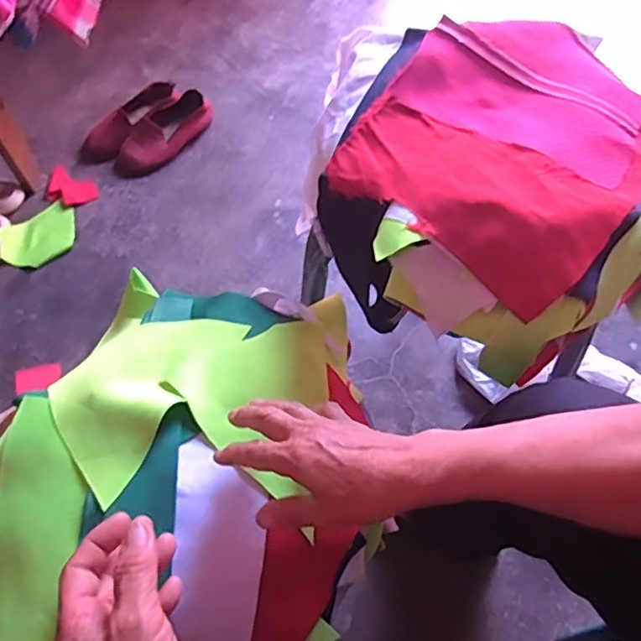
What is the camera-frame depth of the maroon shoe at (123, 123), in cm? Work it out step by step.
Edges: (81, 162), (167, 81)
Physical size across the line of sight ≈ 21.9 cm
Size in the image = √((167 - 81)² + (162 - 81)²) = 118 px
Focal length ≈ 590 px
Depth = focal length × physical size / size in the image = 590 × 21.9 / 118 = 109.5 cm
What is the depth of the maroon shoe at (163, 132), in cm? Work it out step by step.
Edges: (118, 174), (205, 97)
Physical size across the line of sight ≈ 21.2 cm
Size in the image = √((205 - 118)² + (174 - 97)²) = 116 px
Depth = focal length × physical size / size in the image = 590 × 21.2 / 116 = 107.8 cm
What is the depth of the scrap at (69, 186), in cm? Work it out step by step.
Edges: (48, 180), (99, 196)
Physical size across the line of sight ≈ 9.4 cm
Size in the image = √((99 - 48)² + (196 - 180)²) = 53 px
Depth = focal length × physical size / size in the image = 590 × 9.4 / 53 = 104.6 cm
